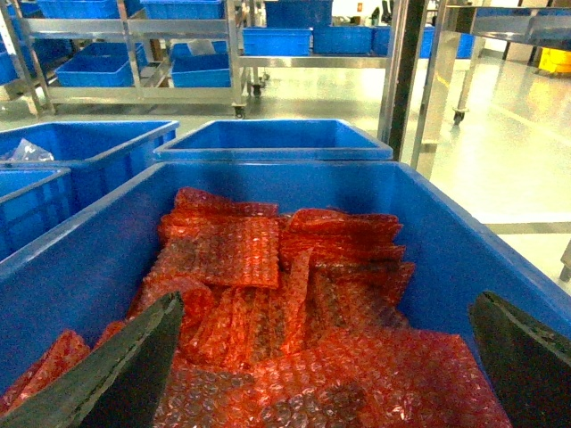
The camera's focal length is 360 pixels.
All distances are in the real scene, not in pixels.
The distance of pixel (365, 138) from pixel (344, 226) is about 276 mm.
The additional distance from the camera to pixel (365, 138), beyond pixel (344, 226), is 218 mm.
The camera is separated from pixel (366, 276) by 408 mm.
